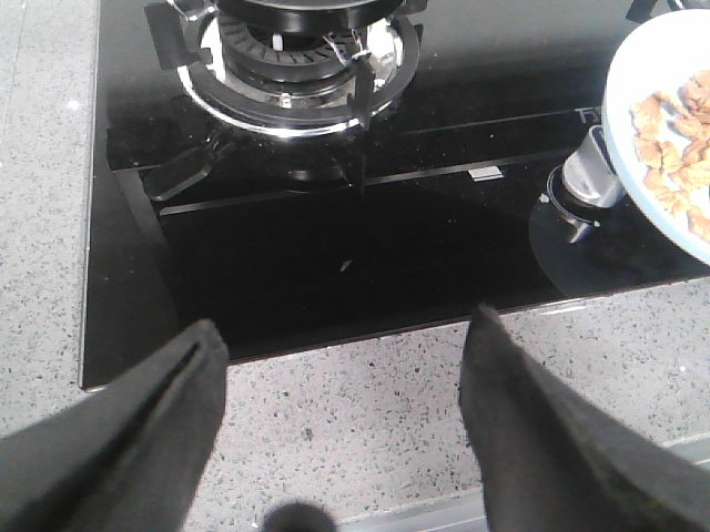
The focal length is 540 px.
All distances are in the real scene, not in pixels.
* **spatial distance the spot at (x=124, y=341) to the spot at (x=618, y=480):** 28 centimeters.
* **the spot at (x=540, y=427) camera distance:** 8 centimeters.
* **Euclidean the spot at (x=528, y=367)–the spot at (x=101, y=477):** 7 centimeters.
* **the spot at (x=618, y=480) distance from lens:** 7 centimeters.
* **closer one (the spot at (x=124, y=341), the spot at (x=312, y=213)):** The spot at (x=124, y=341).
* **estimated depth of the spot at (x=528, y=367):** 9 centimeters.
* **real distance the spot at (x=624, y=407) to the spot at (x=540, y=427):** 24 centimeters.
